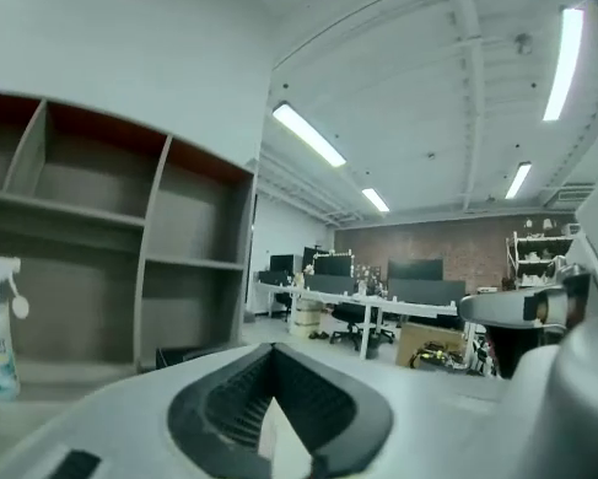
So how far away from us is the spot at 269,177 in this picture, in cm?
362.8 cm

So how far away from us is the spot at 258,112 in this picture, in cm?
72.5 cm

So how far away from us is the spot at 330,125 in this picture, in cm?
226.9 cm

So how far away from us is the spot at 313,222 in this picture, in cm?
526.0 cm

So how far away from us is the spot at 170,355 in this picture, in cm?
24.6 cm

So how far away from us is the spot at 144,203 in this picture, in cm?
37.7 cm

